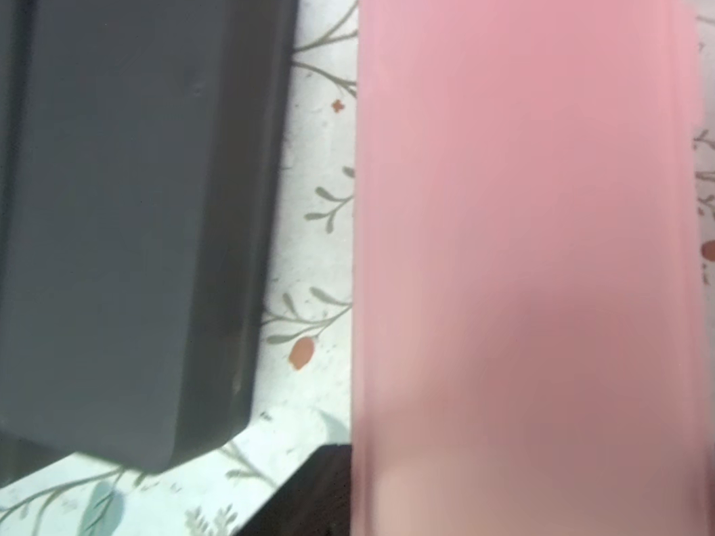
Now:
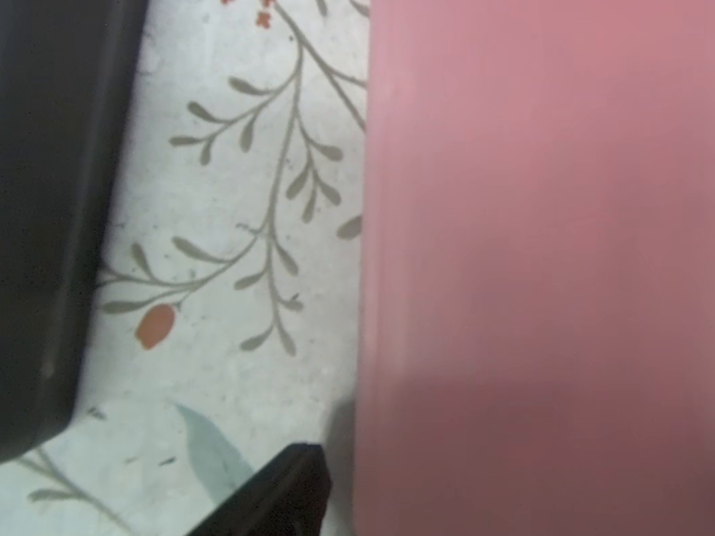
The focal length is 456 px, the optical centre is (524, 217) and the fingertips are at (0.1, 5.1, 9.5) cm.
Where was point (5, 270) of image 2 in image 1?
[213, 319]
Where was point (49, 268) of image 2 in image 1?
[235, 315]
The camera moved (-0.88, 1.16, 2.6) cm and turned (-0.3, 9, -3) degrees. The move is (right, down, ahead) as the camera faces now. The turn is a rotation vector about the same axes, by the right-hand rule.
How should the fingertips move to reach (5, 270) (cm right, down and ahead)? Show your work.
In image 1: (213, 319)
Lens distortion: small
Without the rotation = (213, 319) rotated by (0.3, -9, 3) degrees = (89, 310)
Parallax in x = 89 - 5 = 84 px
Pixels from centre = 89 - 524 = -435 px
Depth = (focal length * move right - pixels from centre * move ahead) / parallax = (456 * (-0.88) - (-435) * 2.6) / 84 = (-401.28 - (-1131)) / 84 = 729.72 / 84 = 8.7 cm
Right of the camera = (x - centre x) * depth / focal length = (5 - 524) * 8.7 / 456 = -9.9 cm
Down from the camera = (y - centre y) * depth / focal length = (270 - 217) * 8.7 / 456 = 1.0 cm
From the fingertips = (right, down, depth) - fingertips = (-9.9, 1.0, 8.7) - (0.1, 5.1, 9.5) = (-10.0, -4.1, -0.8) cm
Between the fingers? no
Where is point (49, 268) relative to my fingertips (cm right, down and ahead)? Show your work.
In image 1: (235, 315)
Lens distortion: small
Without the rotation = (235, 315) rotated by (0.3, -9, 3) degrees = (117, 306)
Parallax in x = 117 - 49 = 68 px
Pixels from centre = 117 - 524 = -407 px
Depth = (focal length * move right - pixels from centre * move ahead) / parallax = (456 * (-0.88) - (-407) * 2.6) / 68 = (-401.28 - (-1058.2)) / 68 = 656.92 / 68 = 9.7 cm
Right of the camera = (x - centre x) * depth / focal length = (49 - 524) * 9.7 / 456 = -10.1 cm
Down from the camera = (y - centre y) * depth / focal length = (268 - 217) * 9.7 / 456 = 1.1 cm
From the fingertips = (right, down, depth) - fingertips = (-10.1, 1.1, 9.7) - (0.1, 5.1, 9.5) = (-10.2, -4.0, 0.2) cm
Between the fingers? no
